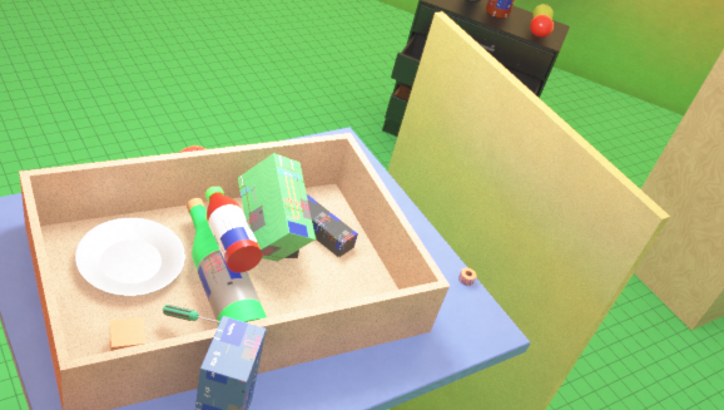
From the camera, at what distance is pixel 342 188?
1558mm

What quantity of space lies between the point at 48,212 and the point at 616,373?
182.6 centimetres

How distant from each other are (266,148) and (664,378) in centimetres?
167.6

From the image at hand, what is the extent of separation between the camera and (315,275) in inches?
54.71

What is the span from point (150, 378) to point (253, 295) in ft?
0.69

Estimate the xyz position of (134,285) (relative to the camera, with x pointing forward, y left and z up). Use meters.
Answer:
(1.279, 0.372, -0.131)

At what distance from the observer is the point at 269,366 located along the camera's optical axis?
121.7 cm

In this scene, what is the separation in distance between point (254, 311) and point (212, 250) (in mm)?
142

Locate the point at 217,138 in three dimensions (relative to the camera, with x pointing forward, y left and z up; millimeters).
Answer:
(2908, 538, 246)

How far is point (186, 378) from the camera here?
1.14m

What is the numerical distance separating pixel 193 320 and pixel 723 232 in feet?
6.22

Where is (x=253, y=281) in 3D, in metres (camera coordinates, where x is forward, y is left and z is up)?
(1.349, 0.187, -0.131)

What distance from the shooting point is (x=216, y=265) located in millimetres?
1262

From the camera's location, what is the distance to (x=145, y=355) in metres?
1.07

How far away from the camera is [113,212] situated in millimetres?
1387

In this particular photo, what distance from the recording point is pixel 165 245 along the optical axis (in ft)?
4.44

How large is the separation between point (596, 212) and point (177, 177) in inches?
29.34

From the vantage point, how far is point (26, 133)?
2.71 meters
